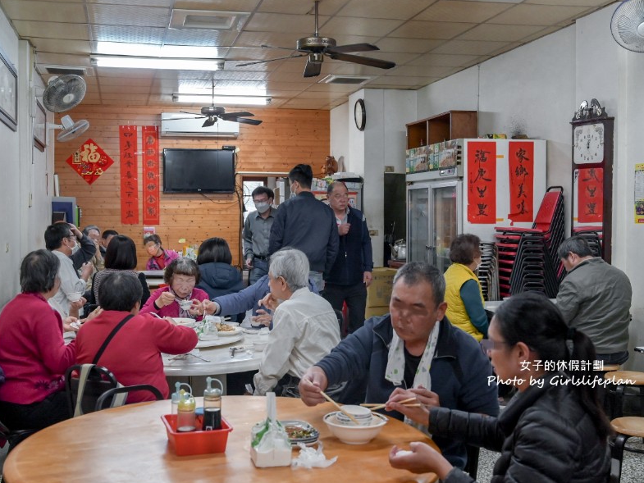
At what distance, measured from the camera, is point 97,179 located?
11055mm

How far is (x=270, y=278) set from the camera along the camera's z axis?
3538 mm

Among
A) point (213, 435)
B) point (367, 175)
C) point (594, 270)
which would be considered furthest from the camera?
point (367, 175)

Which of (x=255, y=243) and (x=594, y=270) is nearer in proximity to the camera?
(x=594, y=270)

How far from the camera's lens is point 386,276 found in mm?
9263

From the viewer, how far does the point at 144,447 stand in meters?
2.18

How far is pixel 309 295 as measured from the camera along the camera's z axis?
3.38 metres

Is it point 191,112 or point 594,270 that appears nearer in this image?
point 594,270

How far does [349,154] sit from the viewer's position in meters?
10.6

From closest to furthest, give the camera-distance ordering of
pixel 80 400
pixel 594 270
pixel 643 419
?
pixel 80 400
pixel 643 419
pixel 594 270

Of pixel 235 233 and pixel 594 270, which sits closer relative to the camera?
pixel 594 270

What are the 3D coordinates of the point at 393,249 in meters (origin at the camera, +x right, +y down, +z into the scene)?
(1.00, 0.11, 9.65)

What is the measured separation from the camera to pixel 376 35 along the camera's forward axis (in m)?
6.92

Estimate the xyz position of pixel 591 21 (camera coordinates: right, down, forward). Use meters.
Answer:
(2.42, -1.98, 6.26)

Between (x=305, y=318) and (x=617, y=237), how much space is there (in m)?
3.69

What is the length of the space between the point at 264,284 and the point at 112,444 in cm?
299

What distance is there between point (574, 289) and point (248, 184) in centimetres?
753

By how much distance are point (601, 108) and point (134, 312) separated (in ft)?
14.7

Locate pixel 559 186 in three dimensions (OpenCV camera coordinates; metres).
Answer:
(2.32, -0.54, 6.80)

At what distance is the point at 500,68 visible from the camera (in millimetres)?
7783

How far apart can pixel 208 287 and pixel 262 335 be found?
0.99 metres

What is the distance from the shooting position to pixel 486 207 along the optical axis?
7157 mm

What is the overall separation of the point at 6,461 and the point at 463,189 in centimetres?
581
